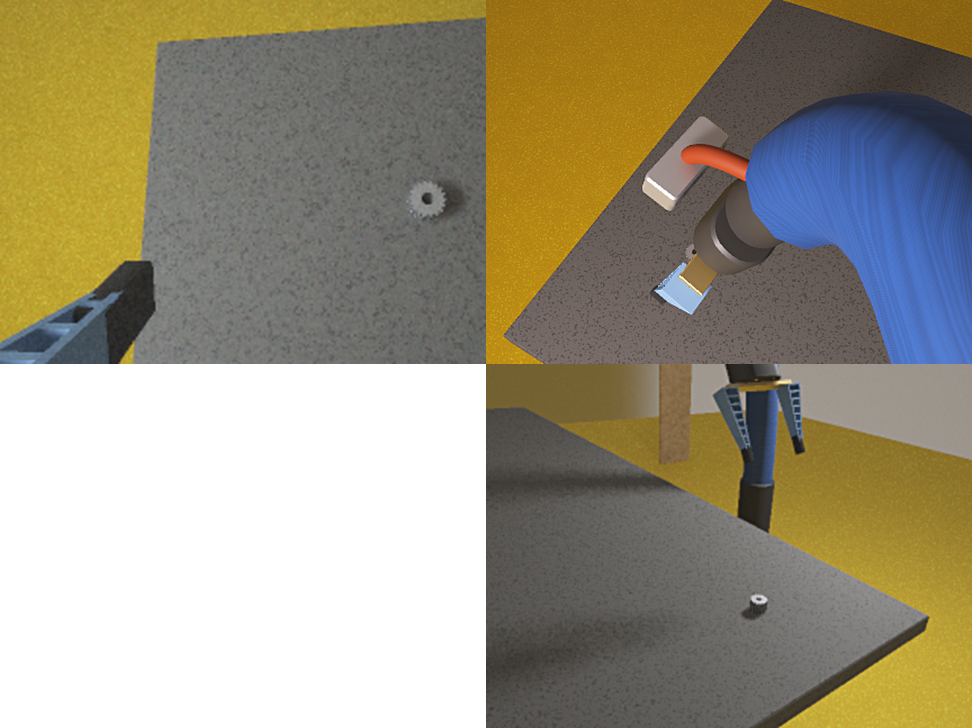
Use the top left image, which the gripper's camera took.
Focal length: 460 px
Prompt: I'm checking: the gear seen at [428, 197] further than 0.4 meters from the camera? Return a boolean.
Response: False

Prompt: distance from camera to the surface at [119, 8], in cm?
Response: 134.4 centimeters.

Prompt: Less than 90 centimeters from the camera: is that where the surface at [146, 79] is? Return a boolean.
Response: False

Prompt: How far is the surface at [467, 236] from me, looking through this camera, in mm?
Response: 316 millimeters.

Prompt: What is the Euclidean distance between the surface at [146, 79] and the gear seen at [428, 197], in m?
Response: 1.052 meters.

